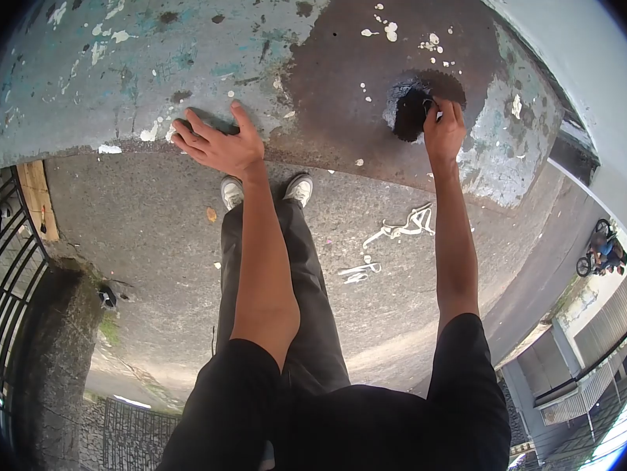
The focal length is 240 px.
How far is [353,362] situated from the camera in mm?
2791

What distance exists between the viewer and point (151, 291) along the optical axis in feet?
4.25

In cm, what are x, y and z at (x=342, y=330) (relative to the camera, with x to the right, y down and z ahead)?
(25.9, 83.9, 201.8)

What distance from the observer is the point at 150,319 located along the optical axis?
1477mm

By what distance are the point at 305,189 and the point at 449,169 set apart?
0.73 metres

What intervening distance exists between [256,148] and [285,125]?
0.205 ft

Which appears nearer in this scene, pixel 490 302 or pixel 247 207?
pixel 247 207

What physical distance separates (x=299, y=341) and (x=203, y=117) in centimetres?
52.7

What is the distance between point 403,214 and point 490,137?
862 millimetres

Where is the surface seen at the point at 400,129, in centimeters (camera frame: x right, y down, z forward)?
(16.7, -20.6, 41.4)

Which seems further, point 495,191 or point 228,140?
point 495,191

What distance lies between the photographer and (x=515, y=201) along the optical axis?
2.010 ft

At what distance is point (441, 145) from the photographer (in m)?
0.35

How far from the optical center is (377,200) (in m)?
1.19

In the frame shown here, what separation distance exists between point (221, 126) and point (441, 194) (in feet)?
1.27

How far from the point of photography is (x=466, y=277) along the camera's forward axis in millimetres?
312

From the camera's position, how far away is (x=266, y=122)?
1.180ft

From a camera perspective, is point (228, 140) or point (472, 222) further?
point (472, 222)

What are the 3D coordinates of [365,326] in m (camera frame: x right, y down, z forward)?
(0.480, 0.836, 2.080)

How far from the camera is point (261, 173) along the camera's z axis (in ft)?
1.19

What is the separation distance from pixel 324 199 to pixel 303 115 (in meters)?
0.75

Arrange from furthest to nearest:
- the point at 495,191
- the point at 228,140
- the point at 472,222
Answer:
the point at 472,222
the point at 495,191
the point at 228,140

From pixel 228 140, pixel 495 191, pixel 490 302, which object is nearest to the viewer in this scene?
pixel 228 140
